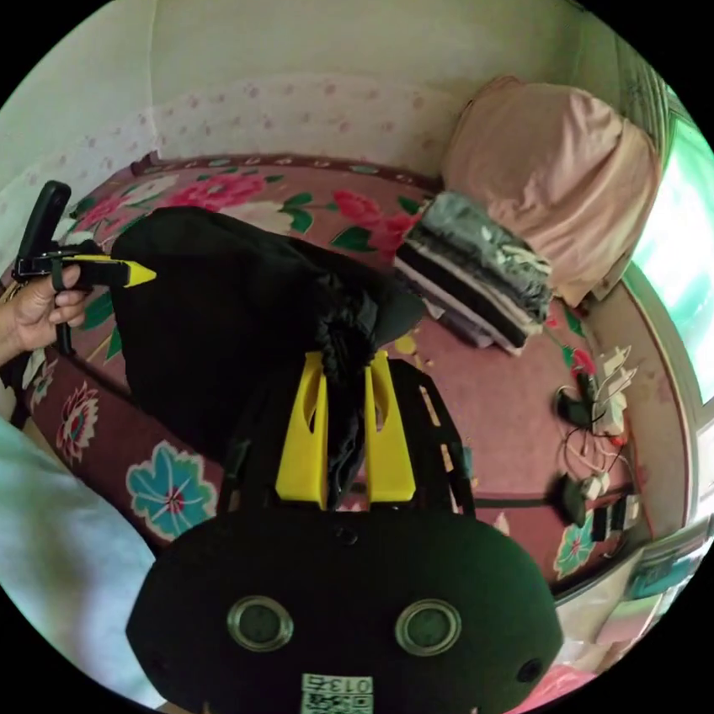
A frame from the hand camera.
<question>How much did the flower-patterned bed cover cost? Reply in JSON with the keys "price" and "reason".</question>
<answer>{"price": null, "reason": "The photo can't show what the bed cover cost."}</answer>
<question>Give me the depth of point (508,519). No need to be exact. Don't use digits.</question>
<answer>twelve inches</answer>
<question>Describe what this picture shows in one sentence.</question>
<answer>A fisheye view from a gripper with yellow jaws shows a black piece of fabric on a floral-covered bed, with a folded stack of cloth, a pink cloth-covered bundle and some cables nearby, and a hand holding another yellow-tipped gripper at the left.</answer>
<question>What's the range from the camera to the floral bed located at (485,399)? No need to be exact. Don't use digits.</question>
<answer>sixteen inches</answer>
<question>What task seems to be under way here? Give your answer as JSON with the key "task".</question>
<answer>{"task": "handling a black piece of fabric on a bed with two grippers, possibly to fold it"}</answer>
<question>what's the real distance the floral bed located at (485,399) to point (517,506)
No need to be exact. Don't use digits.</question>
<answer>eight inches</answer>
